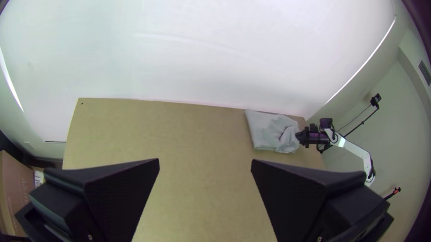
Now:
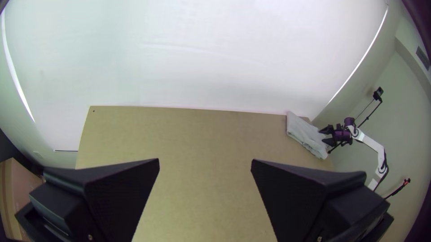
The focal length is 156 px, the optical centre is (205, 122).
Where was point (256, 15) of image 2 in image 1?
[261, 9]
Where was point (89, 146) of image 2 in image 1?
[77, 141]
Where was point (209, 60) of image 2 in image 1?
[206, 53]
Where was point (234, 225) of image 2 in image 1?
[223, 228]
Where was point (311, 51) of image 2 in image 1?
[314, 52]
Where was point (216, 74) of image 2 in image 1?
[213, 69]
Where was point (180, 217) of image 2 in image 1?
[169, 219]
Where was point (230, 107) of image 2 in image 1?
[225, 103]
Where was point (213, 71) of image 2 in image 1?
[209, 65]
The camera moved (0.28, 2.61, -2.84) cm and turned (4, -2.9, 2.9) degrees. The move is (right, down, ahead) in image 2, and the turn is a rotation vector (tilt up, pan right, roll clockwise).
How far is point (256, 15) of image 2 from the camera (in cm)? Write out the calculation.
Same point in image 1: (261, 9)
Lens distortion: too large to triangulate
Depth by eye ≈ 36.8 cm
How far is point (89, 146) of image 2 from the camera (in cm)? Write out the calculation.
Same point in image 1: (77, 141)
Lens distortion: too large to triangulate
Depth by eye ≈ 38.0 cm
